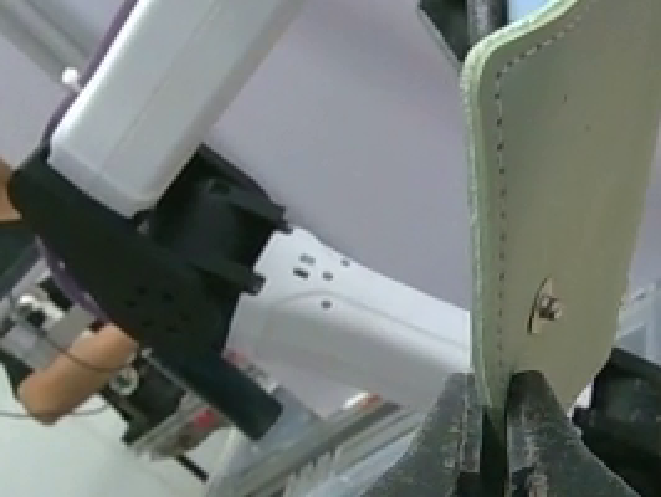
Query: Out of pixel (3,23) and pixel (50,316), which one is the farther away?
Result: Ranking pixel (3,23) and pixel (50,316) by depth, the farther comes out as pixel (50,316).
Query: distance camera pixel (264,264)
Result: Seen from the camera, pixel (264,264) lies at a depth of 524mm.
Query: What's the distance to pixel (480,127) from the camera position?
Result: The camera sees pixel (480,127) at a depth of 101mm.
Query: Quick one: pixel (227,388) or pixel (152,418), which is farther out from the camera?
Result: Ranking pixel (152,418) and pixel (227,388) by depth, the farther comes out as pixel (152,418).
Query: How far away from the viewer does pixel (272,209) sit?
Result: From the viewpoint of this photo, pixel (272,209) is 543mm away.
Query: What is the true 3D distance from pixel (272,209) to pixel (264,264)?
Result: In the real scene, pixel (272,209) and pixel (264,264) are separated by 35mm, point to point.
Query: Tell me the distance between pixel (50,316) and pixel (152,418).
Result: Going straight from pixel (50,316) to pixel (152,418) covers 623mm.
